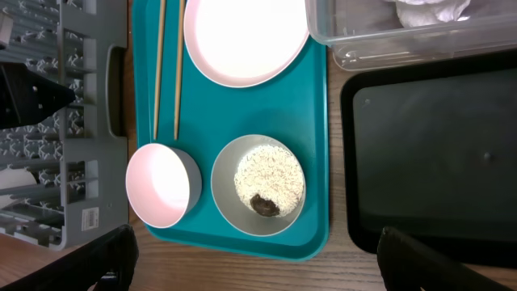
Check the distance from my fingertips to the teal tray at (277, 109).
Around 25.9 centimetres

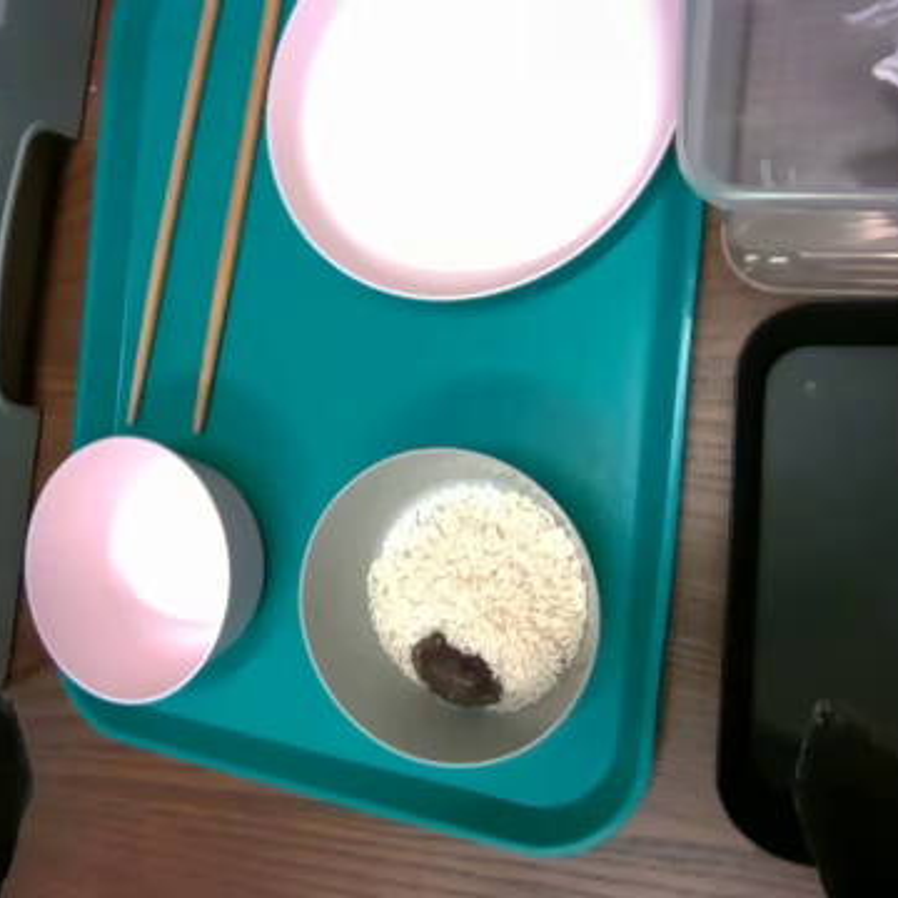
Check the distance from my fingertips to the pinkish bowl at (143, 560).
Around 33.9 centimetres

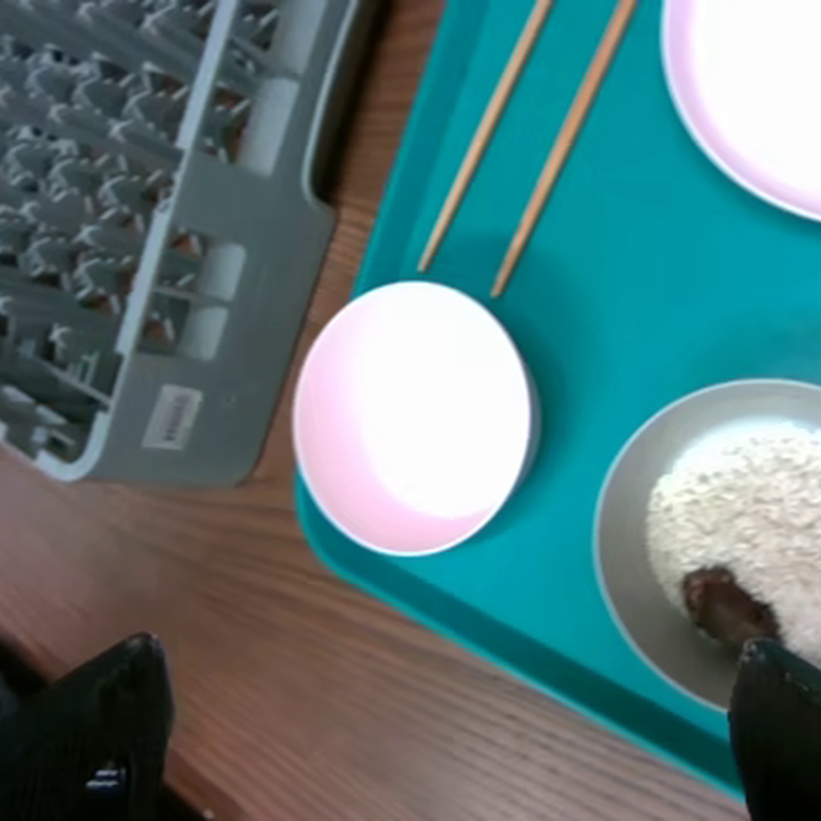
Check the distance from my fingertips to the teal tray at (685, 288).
Around 26.0 centimetres

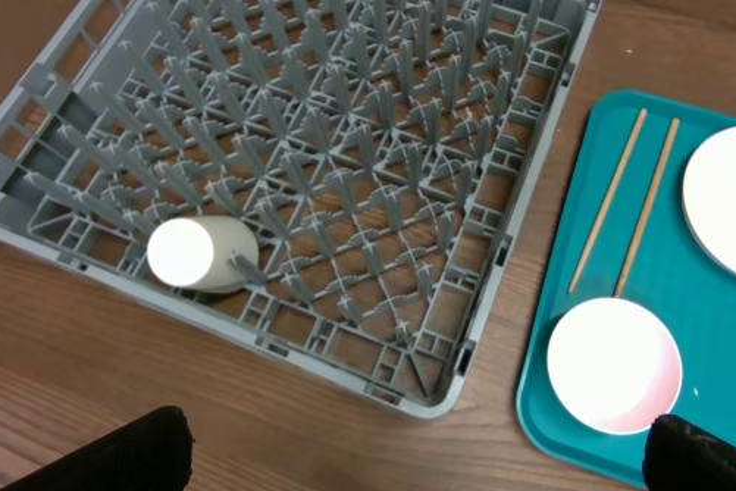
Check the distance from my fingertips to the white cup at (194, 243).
Around 35.3 centimetres

